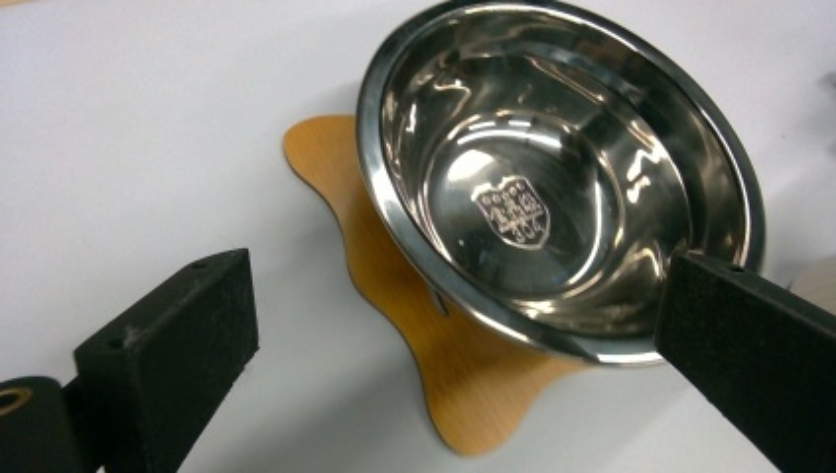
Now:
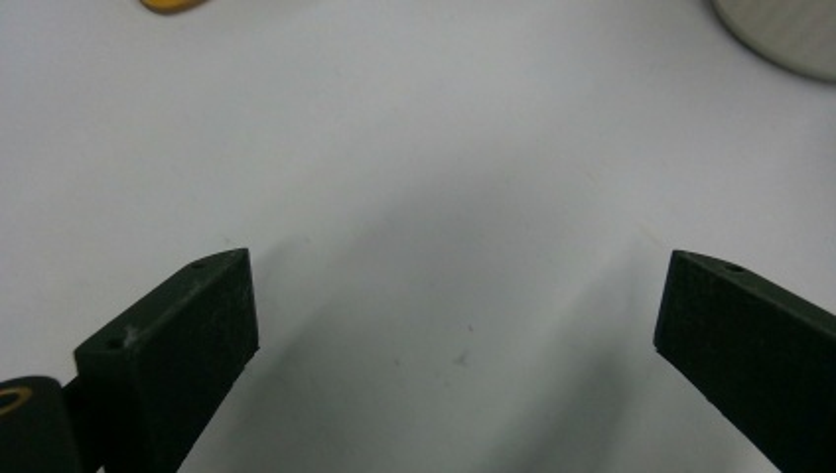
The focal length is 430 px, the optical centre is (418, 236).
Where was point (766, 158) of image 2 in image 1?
out of view
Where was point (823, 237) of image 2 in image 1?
out of view
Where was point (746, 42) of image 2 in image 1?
out of view
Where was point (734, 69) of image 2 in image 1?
out of view
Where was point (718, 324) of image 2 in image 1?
on the gripper
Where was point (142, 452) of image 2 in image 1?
on the gripper
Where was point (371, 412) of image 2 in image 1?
out of view
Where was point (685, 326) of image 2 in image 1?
on the gripper
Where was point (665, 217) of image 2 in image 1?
out of view
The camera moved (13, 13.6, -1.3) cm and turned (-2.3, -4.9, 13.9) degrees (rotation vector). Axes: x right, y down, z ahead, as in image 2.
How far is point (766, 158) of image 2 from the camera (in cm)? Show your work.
Same point in image 1: out of view, so can't triangulate
Depth ≈ 13.3 cm
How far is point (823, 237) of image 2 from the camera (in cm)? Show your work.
Same point in image 1: out of view, so can't triangulate
Depth ≈ 12.3 cm
